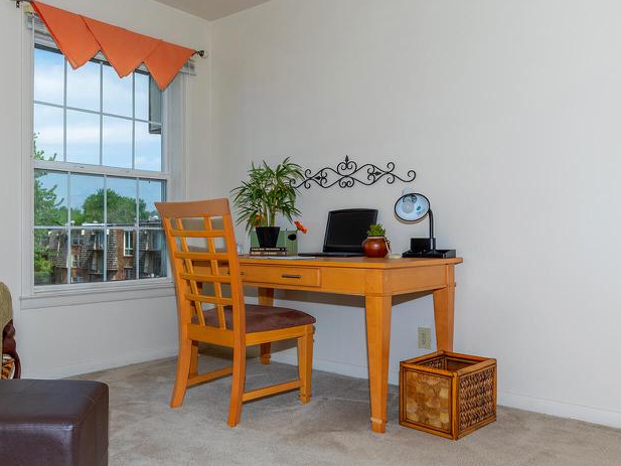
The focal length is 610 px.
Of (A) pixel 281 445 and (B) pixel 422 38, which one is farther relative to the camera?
(B) pixel 422 38

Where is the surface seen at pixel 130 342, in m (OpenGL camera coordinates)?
(-1.11, -0.67, -3.58)

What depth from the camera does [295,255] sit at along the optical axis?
11.4ft

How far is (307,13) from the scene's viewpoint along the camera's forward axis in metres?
3.69

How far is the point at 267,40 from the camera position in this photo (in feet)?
12.7

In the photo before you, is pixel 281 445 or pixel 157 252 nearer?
pixel 281 445

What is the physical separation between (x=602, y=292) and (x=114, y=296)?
2.50 metres

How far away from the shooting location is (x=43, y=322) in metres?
3.11

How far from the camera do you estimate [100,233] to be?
351 cm

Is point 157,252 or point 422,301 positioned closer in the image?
point 422,301

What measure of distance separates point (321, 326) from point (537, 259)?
128 centimetres

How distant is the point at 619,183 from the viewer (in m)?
2.68

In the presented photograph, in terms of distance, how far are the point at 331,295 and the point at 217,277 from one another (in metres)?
1.17

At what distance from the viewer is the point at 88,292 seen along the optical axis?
3341 millimetres

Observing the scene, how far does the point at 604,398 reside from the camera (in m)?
2.72

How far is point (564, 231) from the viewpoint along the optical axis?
2.81 meters

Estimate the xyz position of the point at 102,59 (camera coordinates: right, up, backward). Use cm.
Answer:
(-124, 103, -349)

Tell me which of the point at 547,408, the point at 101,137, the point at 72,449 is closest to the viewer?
the point at 72,449

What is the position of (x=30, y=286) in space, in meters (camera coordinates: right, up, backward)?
(-1.50, -0.28, -3.06)

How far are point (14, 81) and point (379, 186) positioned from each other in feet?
6.63

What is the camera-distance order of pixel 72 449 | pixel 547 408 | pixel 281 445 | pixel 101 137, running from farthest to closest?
1. pixel 101 137
2. pixel 547 408
3. pixel 281 445
4. pixel 72 449

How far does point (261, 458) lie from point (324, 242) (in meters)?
1.62

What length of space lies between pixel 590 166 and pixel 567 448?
1161 mm
